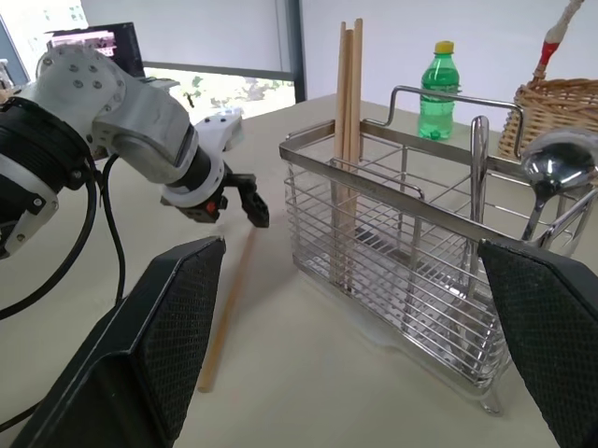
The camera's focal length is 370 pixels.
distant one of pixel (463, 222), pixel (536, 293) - pixel (463, 222)
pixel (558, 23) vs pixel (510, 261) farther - pixel (558, 23)
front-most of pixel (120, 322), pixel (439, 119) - pixel (120, 322)
